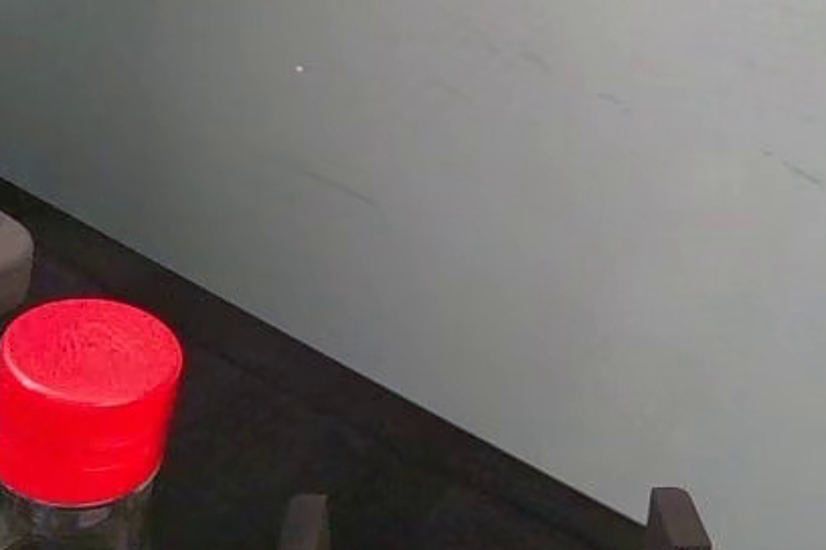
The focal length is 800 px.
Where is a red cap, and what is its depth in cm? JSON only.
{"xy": [86, 369], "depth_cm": 12.5}
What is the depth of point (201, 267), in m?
0.824
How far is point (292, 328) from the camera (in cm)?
80.9
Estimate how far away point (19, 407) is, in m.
0.121
